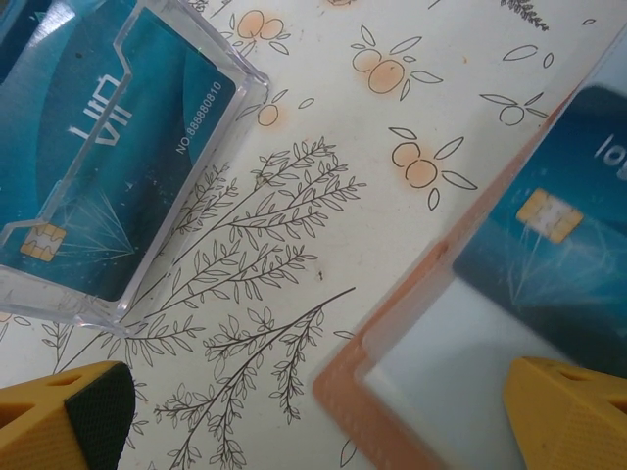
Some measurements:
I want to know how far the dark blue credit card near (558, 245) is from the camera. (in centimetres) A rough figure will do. around 9cm
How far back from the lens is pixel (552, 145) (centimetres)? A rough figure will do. around 9cm
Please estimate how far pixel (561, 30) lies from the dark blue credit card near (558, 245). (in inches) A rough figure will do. around 3in
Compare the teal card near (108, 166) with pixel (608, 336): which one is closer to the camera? pixel (608, 336)
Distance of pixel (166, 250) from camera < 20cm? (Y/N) Y
